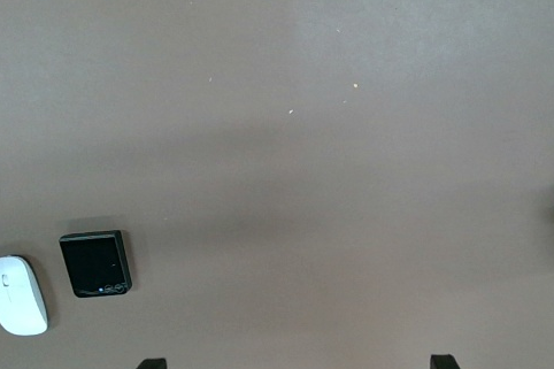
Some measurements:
Does the width of the phone exceed 12 cm? Yes or no? No
Does the white mouse have to move left or right to be centred horizontally in the picture? right
which direction does the phone have to move sideways to be centered in the pic? right
